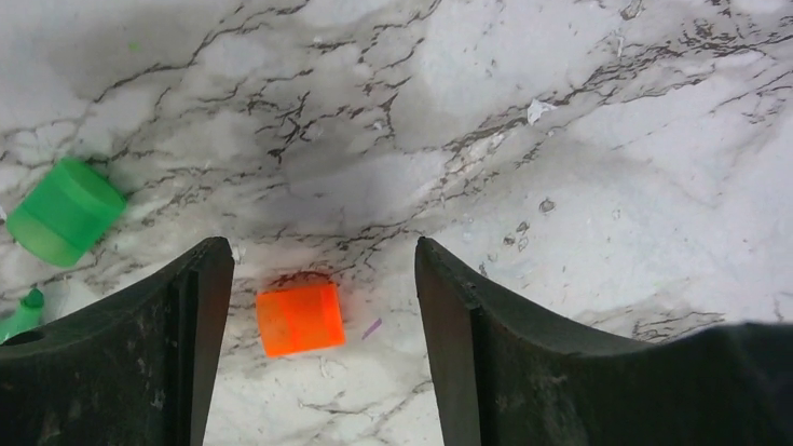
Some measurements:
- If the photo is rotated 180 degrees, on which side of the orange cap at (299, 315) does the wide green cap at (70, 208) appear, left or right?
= right
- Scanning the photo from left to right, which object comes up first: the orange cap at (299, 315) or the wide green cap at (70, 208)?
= the wide green cap
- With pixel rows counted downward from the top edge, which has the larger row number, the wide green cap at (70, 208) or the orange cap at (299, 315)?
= the orange cap
